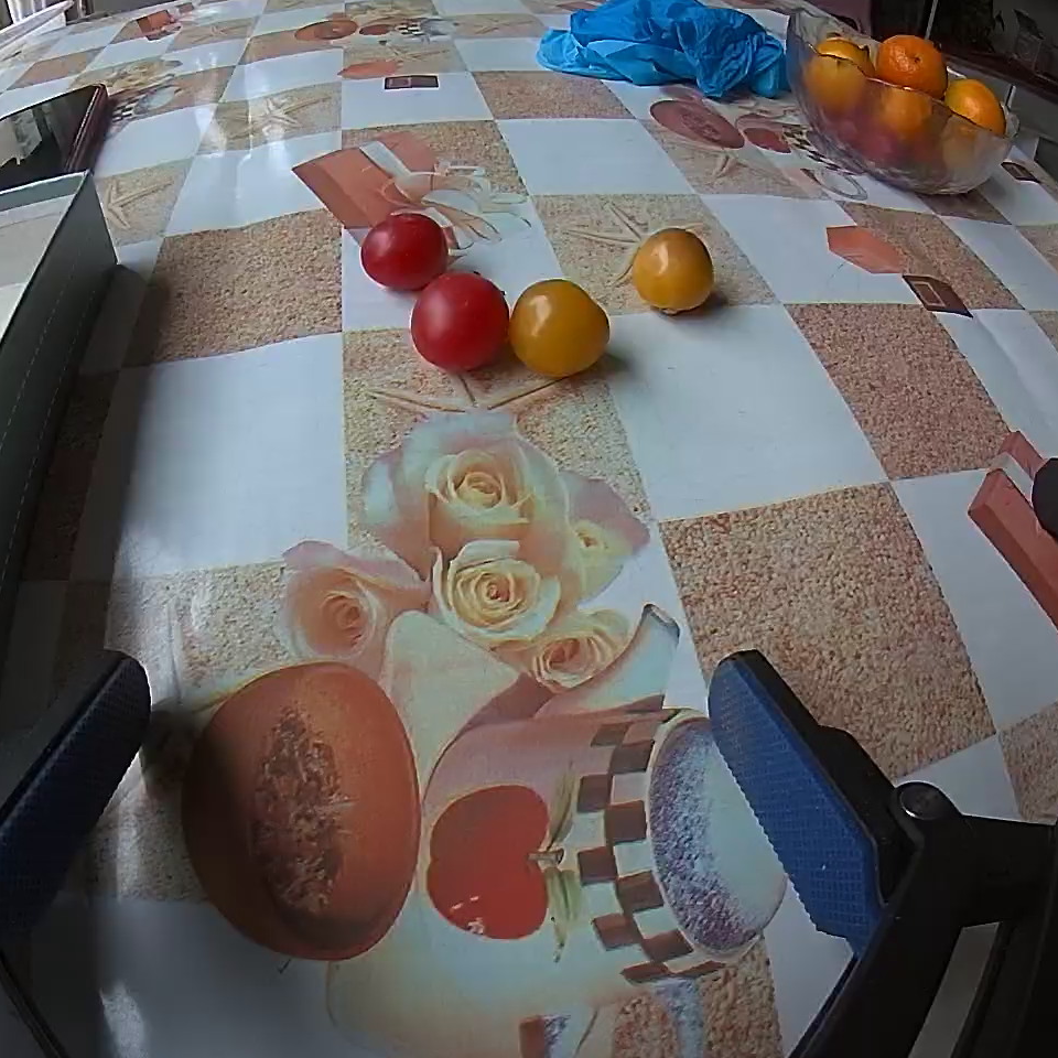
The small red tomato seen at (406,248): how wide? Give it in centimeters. 2.4cm.
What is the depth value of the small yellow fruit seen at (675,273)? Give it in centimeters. 16.5cm.
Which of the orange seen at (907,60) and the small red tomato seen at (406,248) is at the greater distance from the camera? The orange.
